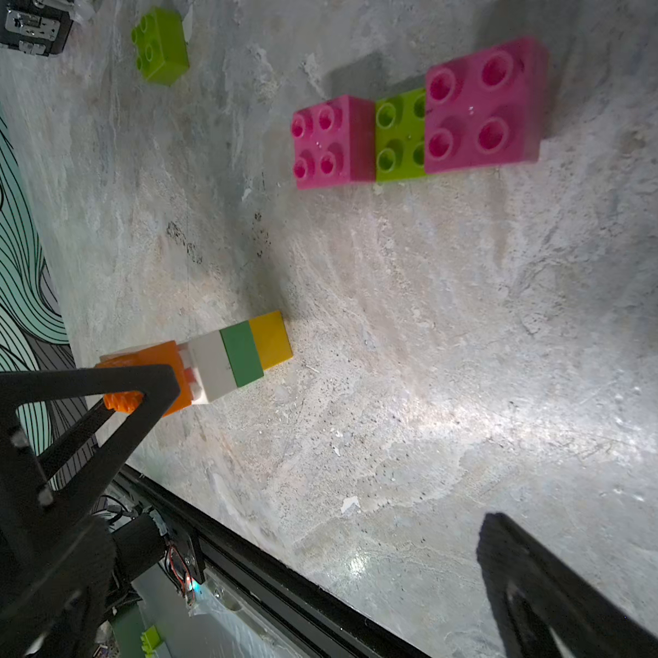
Question: What's the remaining forward stroke to the lone lime brick located at (159, 45)?
Answer: 231 mm.

Question: Operator question: how far should I jog the arm left/right and up/down to center on the lone lime brick located at (159, 45)?
Answer: 88 mm left and 132 mm up.

